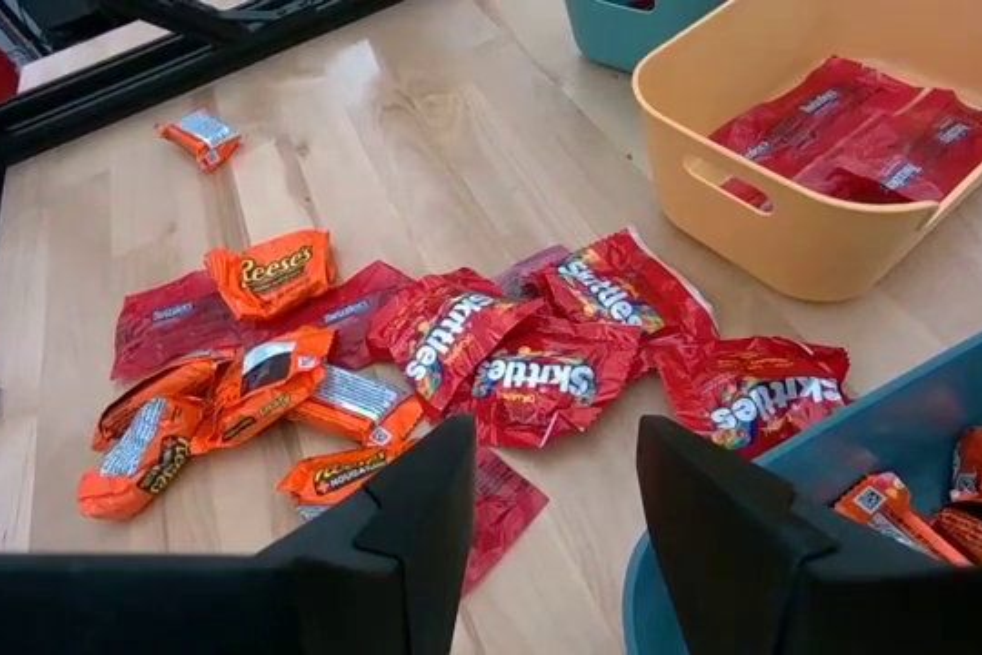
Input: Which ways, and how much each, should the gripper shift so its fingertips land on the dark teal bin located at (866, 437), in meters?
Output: Right: 0.105 m, down: 0.042 m, forward: 0.069 m.
